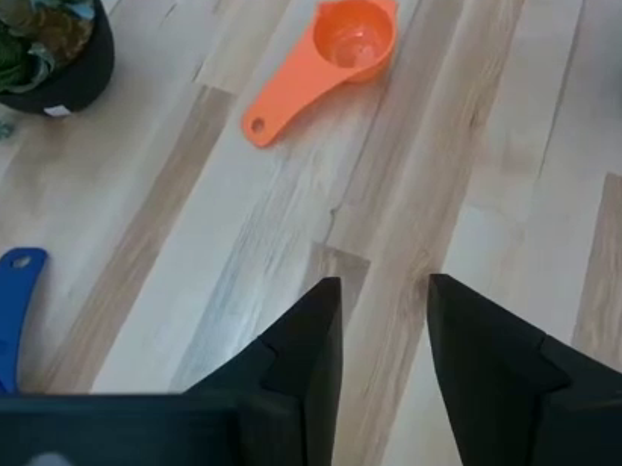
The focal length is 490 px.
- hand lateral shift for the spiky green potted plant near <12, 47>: Left by 201 millimeters
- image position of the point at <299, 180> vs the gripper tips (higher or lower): Higher
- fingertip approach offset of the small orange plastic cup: 290 millimeters
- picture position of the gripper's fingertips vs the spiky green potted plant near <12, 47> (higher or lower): Lower
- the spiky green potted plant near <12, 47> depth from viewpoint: 283 millimeters
